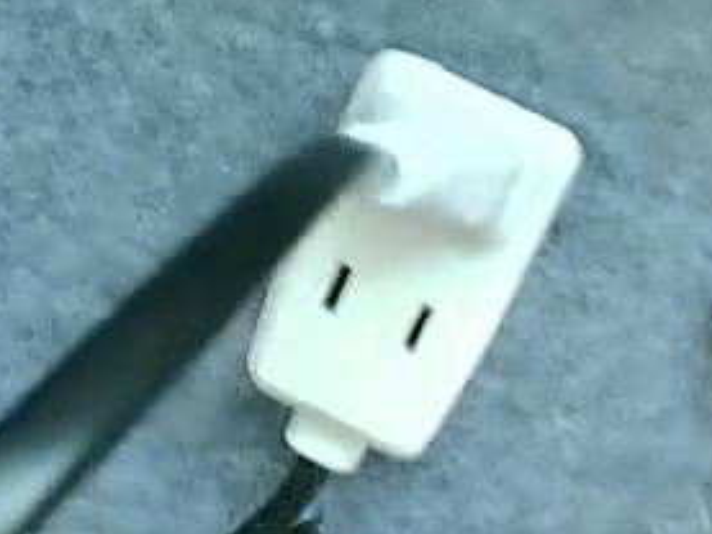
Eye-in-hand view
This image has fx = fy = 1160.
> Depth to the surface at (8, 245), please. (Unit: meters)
0.190
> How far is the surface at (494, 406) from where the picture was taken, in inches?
6.9
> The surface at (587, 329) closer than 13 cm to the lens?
No.
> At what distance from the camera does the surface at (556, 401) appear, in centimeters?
17.4
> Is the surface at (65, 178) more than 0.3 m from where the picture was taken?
No.
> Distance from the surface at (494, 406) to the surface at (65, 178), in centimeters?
7.7
